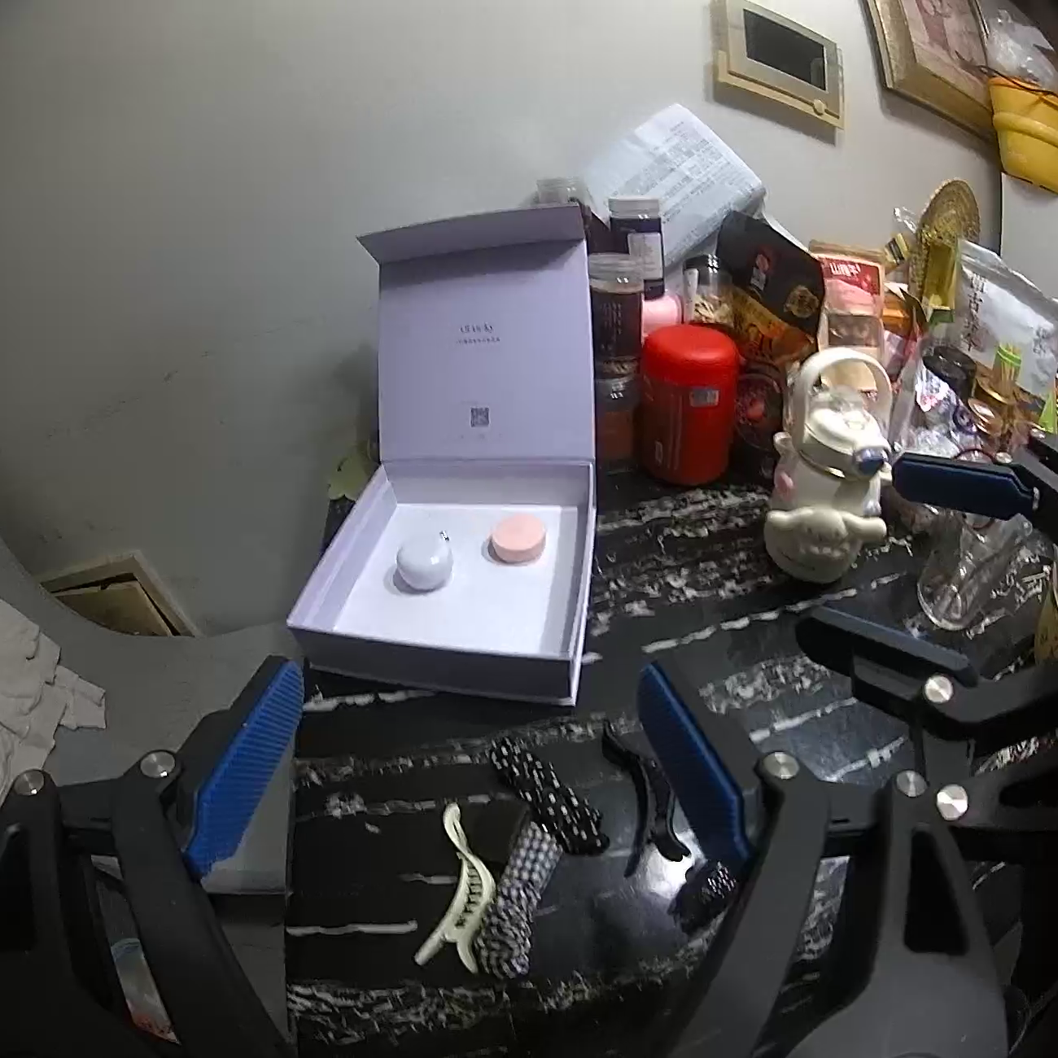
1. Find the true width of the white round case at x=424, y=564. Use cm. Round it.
5 cm.
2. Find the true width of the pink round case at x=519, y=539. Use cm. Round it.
6 cm.
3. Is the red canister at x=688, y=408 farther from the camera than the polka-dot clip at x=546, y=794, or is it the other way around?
The red canister.
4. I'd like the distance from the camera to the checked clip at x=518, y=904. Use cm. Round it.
22 cm.
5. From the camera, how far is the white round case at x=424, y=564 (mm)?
440 mm.
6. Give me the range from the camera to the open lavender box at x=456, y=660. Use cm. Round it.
35 cm.
